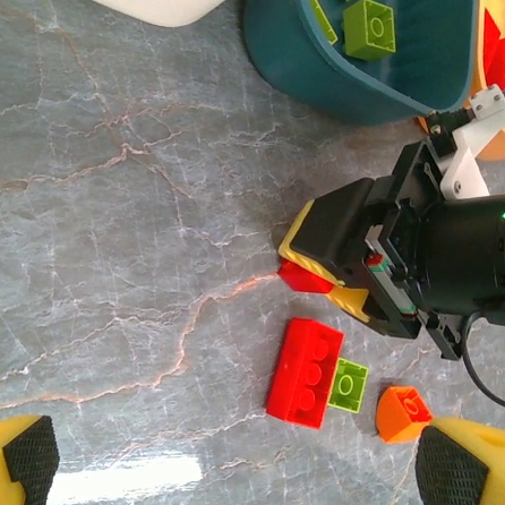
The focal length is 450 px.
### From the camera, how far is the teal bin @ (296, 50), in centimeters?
24.5 centimeters

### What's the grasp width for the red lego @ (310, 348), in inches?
1.4 inches

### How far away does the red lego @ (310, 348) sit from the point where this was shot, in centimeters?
27.7 centimeters

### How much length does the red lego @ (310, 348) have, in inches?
2.5 inches

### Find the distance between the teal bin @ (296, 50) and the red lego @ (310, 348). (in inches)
6.8 inches

